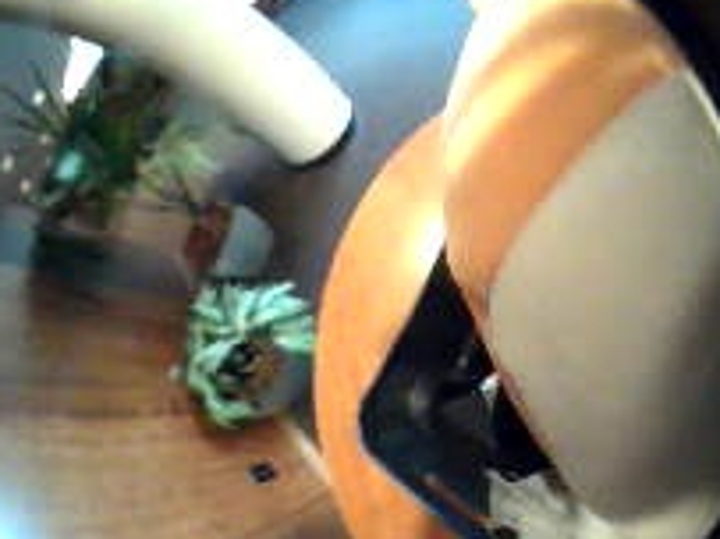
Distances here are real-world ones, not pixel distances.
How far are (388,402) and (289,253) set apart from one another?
4.385 feet

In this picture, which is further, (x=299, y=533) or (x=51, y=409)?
(x=299, y=533)

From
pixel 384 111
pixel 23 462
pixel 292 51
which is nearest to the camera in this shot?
pixel 23 462

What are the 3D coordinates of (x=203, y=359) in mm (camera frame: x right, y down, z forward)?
(-532, 326, 831)

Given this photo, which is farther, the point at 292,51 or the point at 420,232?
the point at 292,51

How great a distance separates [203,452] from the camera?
749 millimetres

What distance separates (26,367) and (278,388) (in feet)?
3.599

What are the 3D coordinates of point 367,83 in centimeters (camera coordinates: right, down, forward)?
(14.5, -121.7, 170.8)

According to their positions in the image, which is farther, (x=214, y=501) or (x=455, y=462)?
(x=214, y=501)

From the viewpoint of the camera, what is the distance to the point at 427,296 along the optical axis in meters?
0.308

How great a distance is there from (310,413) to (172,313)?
1.093 metres

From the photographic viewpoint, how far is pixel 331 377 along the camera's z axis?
0.449m

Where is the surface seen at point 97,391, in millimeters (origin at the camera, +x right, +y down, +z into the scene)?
(-910, 457, 617)

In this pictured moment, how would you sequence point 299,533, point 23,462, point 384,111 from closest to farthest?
1. point 23,462
2. point 299,533
3. point 384,111

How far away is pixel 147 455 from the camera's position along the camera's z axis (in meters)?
0.569

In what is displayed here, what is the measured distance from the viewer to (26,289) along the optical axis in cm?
68.0

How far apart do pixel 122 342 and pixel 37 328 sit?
1.407ft

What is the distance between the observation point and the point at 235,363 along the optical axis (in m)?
0.966

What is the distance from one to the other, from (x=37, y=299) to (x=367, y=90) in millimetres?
2302

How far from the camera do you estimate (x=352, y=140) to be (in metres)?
1.621

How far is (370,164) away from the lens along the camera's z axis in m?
1.523

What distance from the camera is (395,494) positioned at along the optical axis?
0.335 m

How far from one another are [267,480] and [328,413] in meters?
0.718
